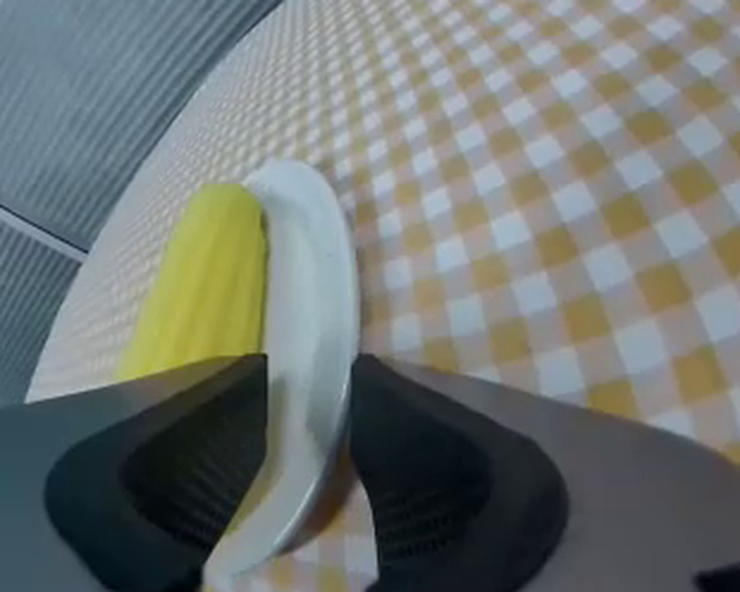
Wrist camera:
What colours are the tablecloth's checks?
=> Yellow-orange and white.
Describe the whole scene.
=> A gripper with two dark fingers reaches over a surface covered in a checked cloth. Between and beyond the fingers are a white dish with a curved rim and a ridged yellow object that looks like corn. A grey, ribbed surface is visible in the upper left corner.
Could you estimate how far the corn at (x=196, y=273) is from the camera?
=> 13.4 cm
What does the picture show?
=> A wrist camera view of a gripper close to a white dish and a yellow, corn-like object on a checked cloth.
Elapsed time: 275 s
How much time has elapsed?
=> 275 seconds have elapsed.
